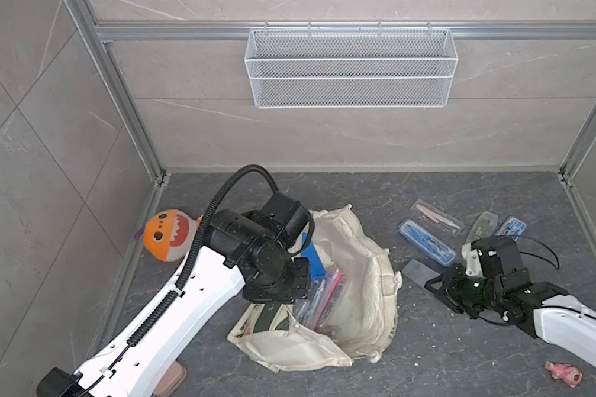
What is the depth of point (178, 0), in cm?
89.8
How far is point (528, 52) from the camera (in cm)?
99.3
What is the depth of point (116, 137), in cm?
106.9
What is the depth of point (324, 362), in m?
0.750
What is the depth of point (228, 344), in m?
0.850
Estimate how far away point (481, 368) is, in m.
0.879
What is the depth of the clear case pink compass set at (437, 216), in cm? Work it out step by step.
Edge pixels: (412, 203), (462, 228)
Physical span ~ 14.3 cm
Apparent span = sqrt((462 - 412)**2 + (228 - 203)**2) = 56 px
Focal length ~ 430 px
Distance = focal length * physical span / apparent span = 430 * 14.3 / 56 = 109.8 cm
